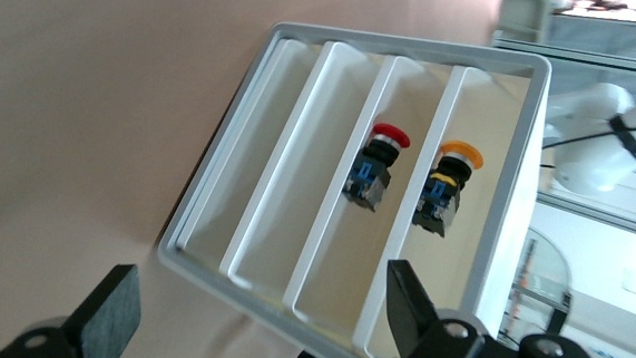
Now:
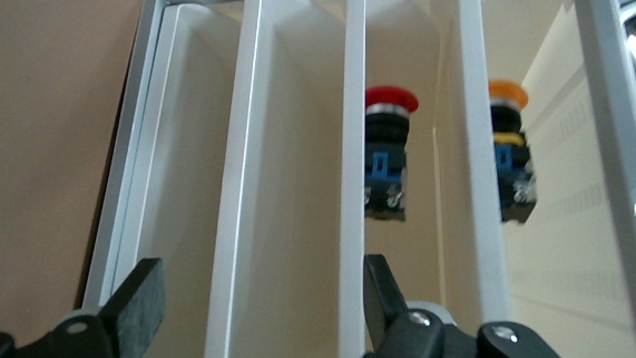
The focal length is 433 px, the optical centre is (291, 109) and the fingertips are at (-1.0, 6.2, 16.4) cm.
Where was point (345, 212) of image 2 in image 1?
[330, 189]
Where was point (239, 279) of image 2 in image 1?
[262, 219]
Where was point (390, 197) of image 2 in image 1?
[362, 191]
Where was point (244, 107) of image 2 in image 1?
[298, 114]
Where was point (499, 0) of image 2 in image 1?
[486, 89]
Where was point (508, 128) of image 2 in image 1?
[450, 173]
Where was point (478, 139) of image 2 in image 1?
[418, 172]
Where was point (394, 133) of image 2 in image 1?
[383, 155]
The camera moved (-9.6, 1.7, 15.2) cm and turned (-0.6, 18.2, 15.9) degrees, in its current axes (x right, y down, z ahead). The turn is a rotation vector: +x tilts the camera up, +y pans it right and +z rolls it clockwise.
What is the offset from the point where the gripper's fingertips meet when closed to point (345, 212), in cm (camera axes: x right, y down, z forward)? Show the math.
Match in image 1: (330, 189)
Lens distortion: small
With the camera's turn undone = (330, 189) rotated by (0.6, -18.2, -15.9) degrees = (213, 191)
Disparity in x = 213 − 345 = -132 px
Pixels from centre = 213 − 291 = -78 px
Depth = (focal length × move right − pixels from centre × move ahead) ÷ disparity = (433 × (-9.6) − (-78) × 15.2) ÷ (-132) = (-4156.8 − (-1185.6)) ÷ (-132) = -2971.2 ÷ (-132) = 22.5 cm
Right of the camera = (x − centre x) × depth ÷ focal length = (345 − 291) × 22.5 ÷ 433 = 2.8 cm
Down from the camera = (y − centre y) × depth ÷ focal length = (212 − 109) × 22.5 ÷ 433 = 5.4 cm
Offset = (right, down, depth) − fingertips = (2.8, 5.4, 22.5) − (-1.0, 6.2, 16.4) = (3.8, -0.8, 6.1) cm
Is that point where the fingertips would close? no
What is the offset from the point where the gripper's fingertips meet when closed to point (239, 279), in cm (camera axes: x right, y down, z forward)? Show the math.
Match in image 1: (262, 219)
Lens distortion: small
With the camera's turn undone = (262, 219) rotated by (0.6, -18.2, -15.9) degrees = (152, 245)
Disparity in x = 152 − 239 = -87 px
Pixels from centre = 152 − 291 = -139 px
Depth = (focal length × move right − pixels from centre × move ahead) ÷ disparity = (433 × (-9.6) − (-139) × 15.2) ÷ (-87) = (-4156.8 − (-2112.8)) ÷ (-87) = -2044 ÷ (-87) = 23.5 cm
Right of the camera = (x − centre x) × depth ÷ focal length = (239 − 291) × 23.5 ÷ 433 = -2.8 cm
Down from the camera = (y − centre y) × depth ÷ focal length = (279 − 109) × 23.5 ÷ 433 = 9.2 cm
Offset = (right, down, depth) − fingertips = (-2.8, 9.2, 23.5) − (-1.0, 6.2, 16.4) = (-1.8, 3.0, 7.1) cm
Is that point where the fingertips would close? no
